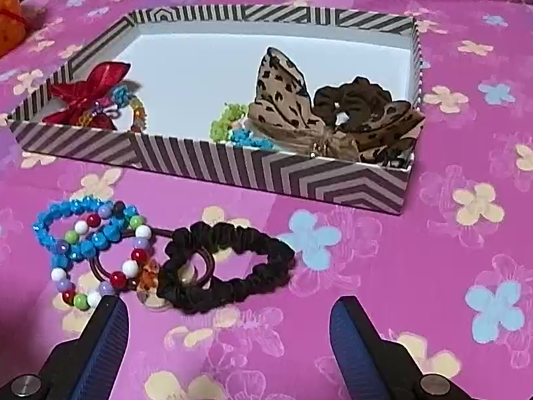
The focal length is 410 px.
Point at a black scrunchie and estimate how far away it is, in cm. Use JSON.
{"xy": [268, 275], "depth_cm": 20.4}
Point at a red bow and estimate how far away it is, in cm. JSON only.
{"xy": [81, 96], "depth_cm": 35.4}
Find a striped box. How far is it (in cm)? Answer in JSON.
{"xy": [345, 183], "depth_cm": 22.6}
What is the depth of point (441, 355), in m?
0.167
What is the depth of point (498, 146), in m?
0.254
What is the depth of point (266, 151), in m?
0.232
